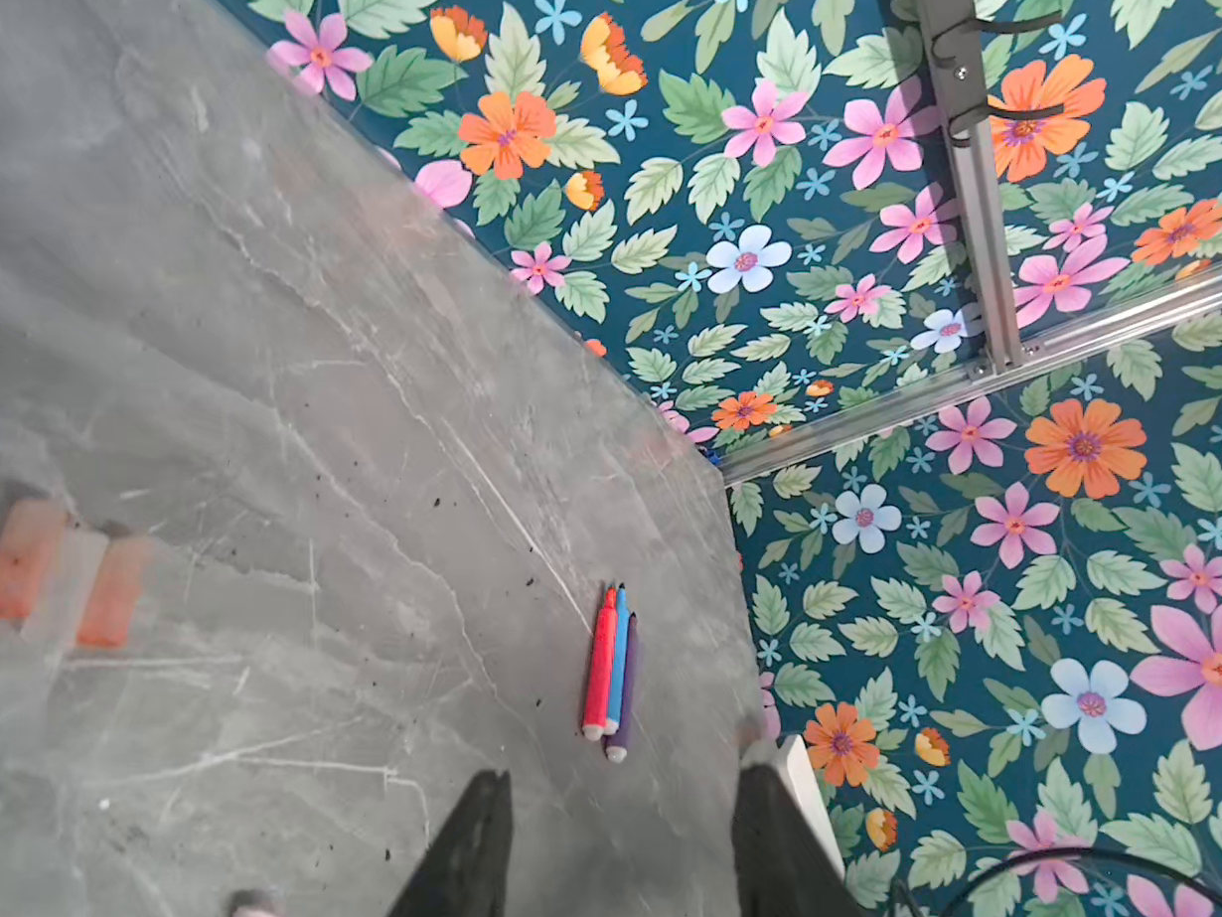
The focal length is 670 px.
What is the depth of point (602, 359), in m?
0.774
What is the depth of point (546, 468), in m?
0.556
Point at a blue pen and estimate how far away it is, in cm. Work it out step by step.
Pixel: (618, 673)
Opposite edges: (613, 731), (625, 591)
Span in the image = √((625 - 613)² + (731 - 591)²) = 141 px
Physical span ≈ 11.0 cm
Distance from the camera = focal length · physical span / span in the image = 670 · 11.0 / 141 = 52.3 cm
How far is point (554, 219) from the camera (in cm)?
60.7
